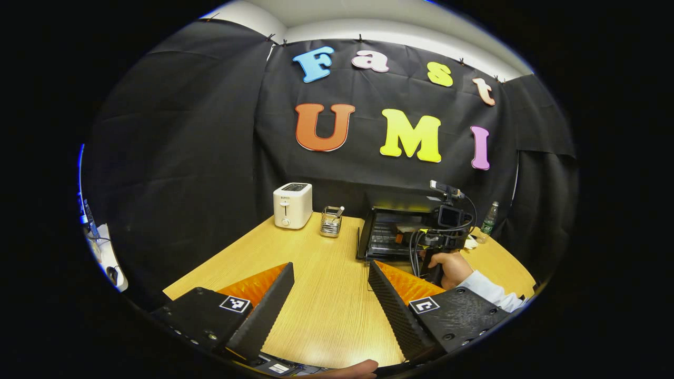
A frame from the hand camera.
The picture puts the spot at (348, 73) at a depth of 0.72 m.
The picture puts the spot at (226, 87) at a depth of 0.52 m.
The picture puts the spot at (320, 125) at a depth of 0.80 m.
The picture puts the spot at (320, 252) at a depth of 0.48 m.
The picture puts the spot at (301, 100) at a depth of 0.78 m.
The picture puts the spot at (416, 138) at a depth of 0.76 m.
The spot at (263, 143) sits 0.82 m from the camera.
